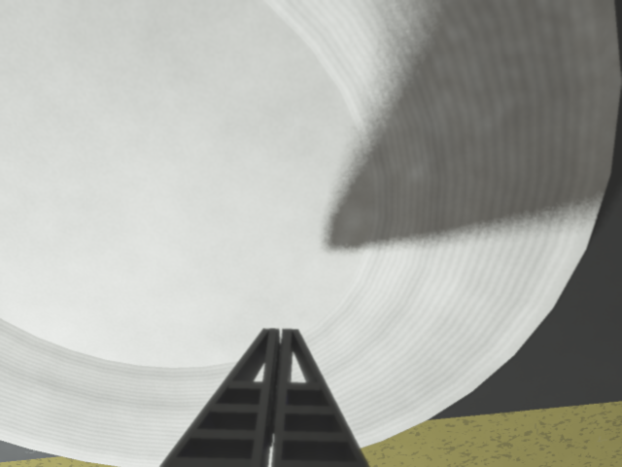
Which is nearer in depth, the spot at [99, 227] or the spot at [402, 384]? The spot at [99, 227]
distance from camera to the plate at [285, 201]? Answer in centimeters. Round it. Say it as you would aloud. Twelve centimetres
Which of these is closer to the viewer: the spot at [324, 268] or the spot at [535, 253]? The spot at [535, 253]
what is distance of the spot at [461, 133] to the camera
Answer in centimeters. Round it. Say it as you would aloud. Ten centimetres
is the spot at [163, 33] behind the spot at [161, 433] depth-wise No
